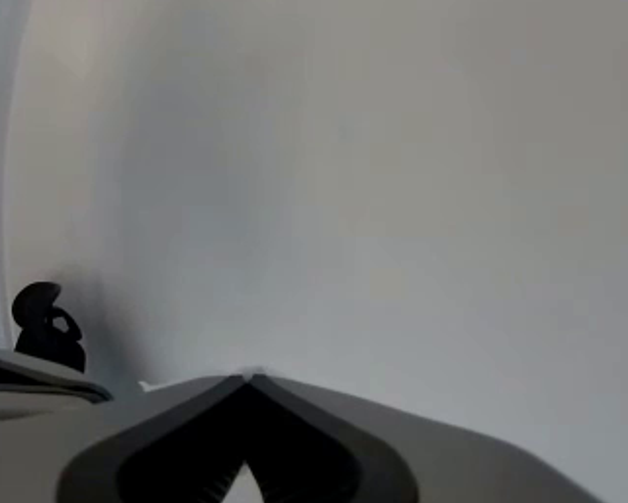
How far off is point (x=233, y=40) from whoever took this picture?
[A] 463 mm [B] 132 mm [C] 70 mm [D] 247 mm
Answer:
A
How far off is point (x=396, y=218) from whoever took this picture?
[A] 763 mm [B] 365 mm
Answer:
B
How far off is point (x=458, y=278) from whoever took this picture?
[A] 335 mm [B] 179 mm
Answer:
A
How far off is point (x=398, y=235) from whoever took this picture?
[A] 366 mm [B] 788 mm
Answer:
A
How far off is point (x=347, y=263) from whoever took this picture?
[A] 818 mm [B] 402 mm
Answer:
B
